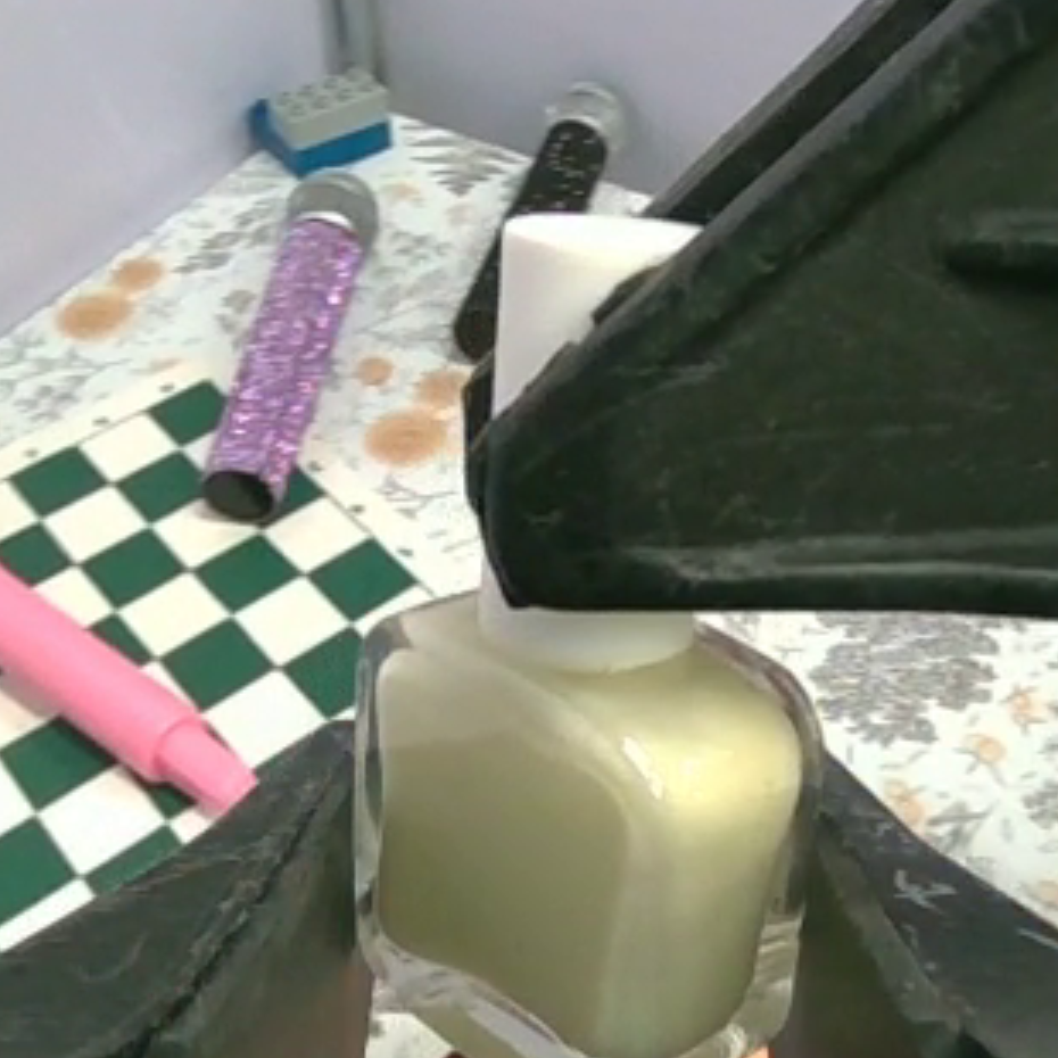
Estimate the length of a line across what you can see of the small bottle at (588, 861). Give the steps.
True size ≈ 3.7 cm
Opposite edges: (356, 830), (795, 890)
Size in the image = √((795 - 356)² + (890 - 830)²) = 443 px
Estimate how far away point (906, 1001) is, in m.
0.083
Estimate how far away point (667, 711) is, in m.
0.109
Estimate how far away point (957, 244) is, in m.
0.093
